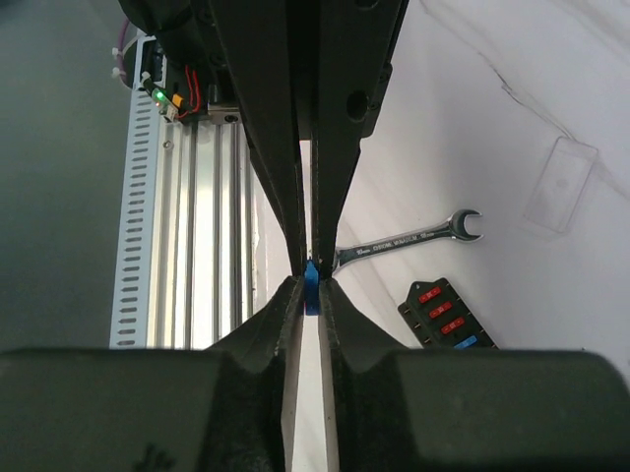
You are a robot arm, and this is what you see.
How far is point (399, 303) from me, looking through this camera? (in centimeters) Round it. 36 centimeters
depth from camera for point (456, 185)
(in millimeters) 385 millimeters
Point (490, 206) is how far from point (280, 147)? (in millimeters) 304 millimeters
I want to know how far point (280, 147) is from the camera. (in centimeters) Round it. 13 centimeters
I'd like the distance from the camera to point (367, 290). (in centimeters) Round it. 37 centimeters
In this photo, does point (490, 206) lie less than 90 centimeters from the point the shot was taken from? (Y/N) Y
